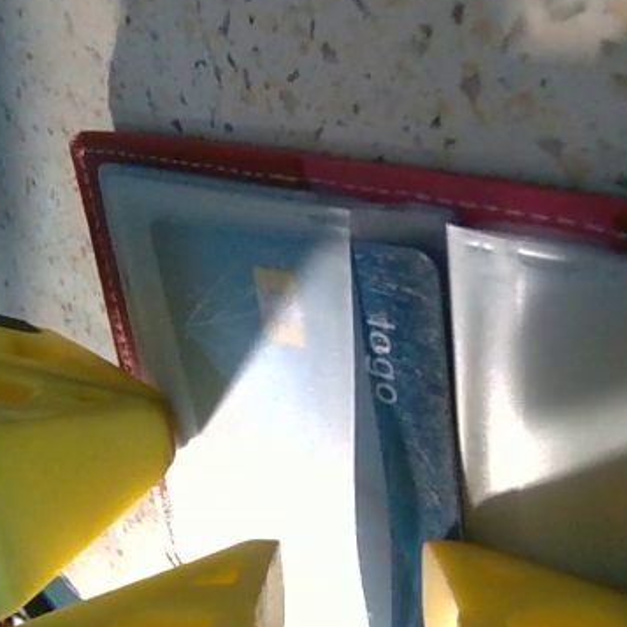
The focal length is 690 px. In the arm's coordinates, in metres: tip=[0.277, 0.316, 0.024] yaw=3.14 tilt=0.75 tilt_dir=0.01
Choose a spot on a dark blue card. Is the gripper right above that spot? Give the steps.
Dark blue card: at (404, 401)
Spot straight below the gripper: (393, 541)
Gap right in the picture ≈ 0.001 m
Gap up in the picture ≈ 0.024 m
Picture right, in the arm's axes = (cos(yaw), sin(yaw)) = (cos(3.14), sin(3.14)) = (-1.000, 0.002)
Picture up, in the arm's axes = (-sin(yaw), cos(yaw)) = (-0.002, -1.000)
Move = gap right × picture right + gap up × picture up = 0.001 × (-1.000, 0.002) + 0.024 × (-0.002, -1.000) = (-0.001, -0.024) m
New position = tip + move = (0.277, 0.316) + (-0.001, -0.024) = (0.276, 0.292) m
Length of the move = √((-0.001)² + (-0.024)²) = 0.024 m
Lined up (within 0.02 m)? 0.024 ≥ 0.02, so no
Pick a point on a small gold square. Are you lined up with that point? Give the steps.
Small gold square: at (280, 308)
Spot straight below the gripper: (393, 541)
Gap right in the picture ≈ -0.022 m
Gap up in the picture ≈ 0.030 m
Picture right, in the arm's axes = (cos(yaw), sin(yaw)) = (cos(3.14), sin(3.14)) = (-1.000, 0.002)
Picture up, in the arm's axes = (-sin(yaw), cos(yaw)) = (-0.002, -1.000)
Move = gap right × picture right + gap up × picture up = -0.022 × (-1.000, 0.002) + 0.030 × (-0.002, -1.000) = (0.022, -0.030) m
New position = tip + move = (0.277, 0.316) + (0.022, -0.030) = (0.299, 0.286) m
Length of the move = √(0.022² + (-0.030)²) = 0.037 m
Lined up (within 0.02 m)? 0.037 ≥ 0.02, so no
